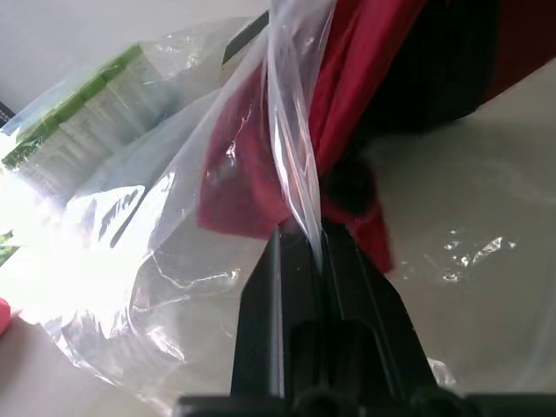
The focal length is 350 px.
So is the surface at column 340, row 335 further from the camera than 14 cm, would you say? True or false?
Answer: false
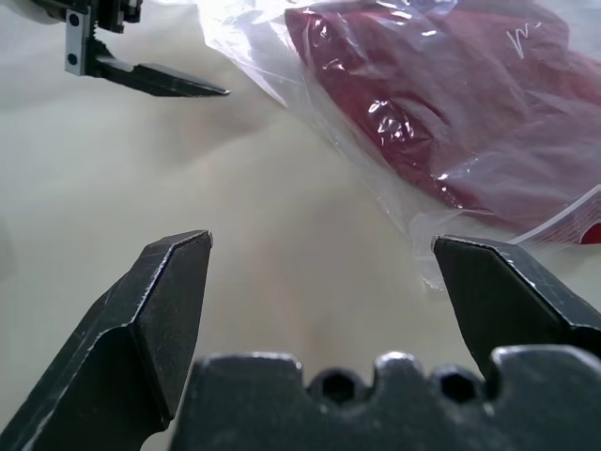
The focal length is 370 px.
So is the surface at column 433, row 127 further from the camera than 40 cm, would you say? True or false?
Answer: false
